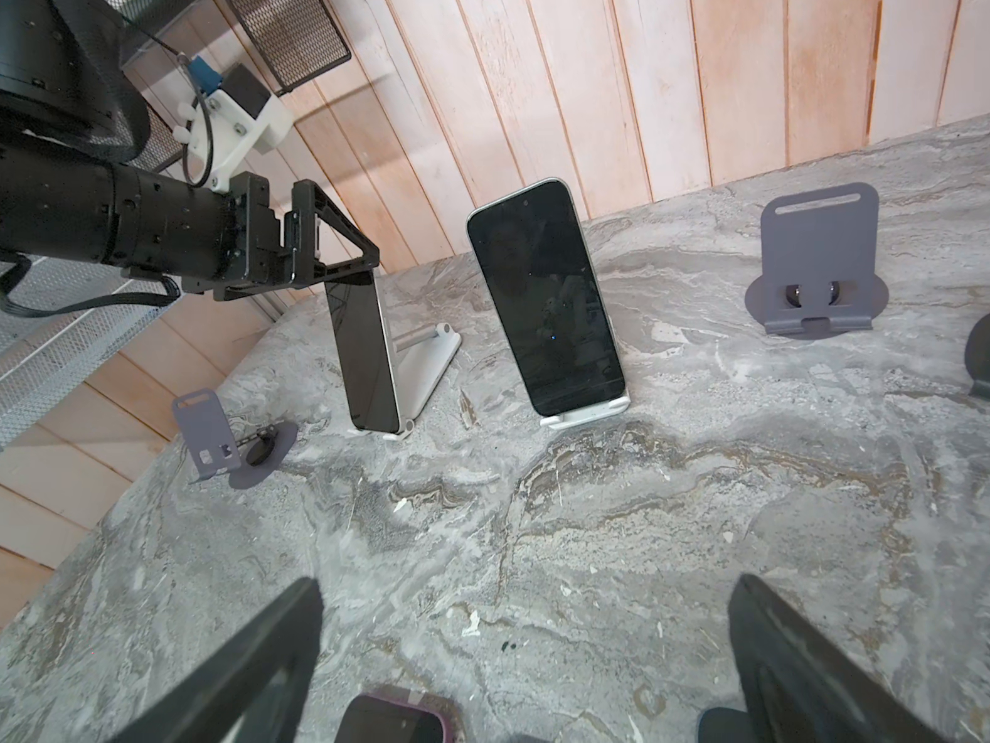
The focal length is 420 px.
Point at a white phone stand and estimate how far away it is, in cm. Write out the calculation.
Pixel: (597, 411)
Endpoints: (545, 426), (630, 400)
Size in the image = √((630 − 545)² + (426 − 400)²) = 89 px
True size ≈ 6.4 cm
Depth = focal length × true size ÷ size in the image = 420 × 6.4 ÷ 89 = 30.2 cm
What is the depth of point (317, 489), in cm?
39.7
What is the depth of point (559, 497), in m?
0.29
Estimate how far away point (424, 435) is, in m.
0.39
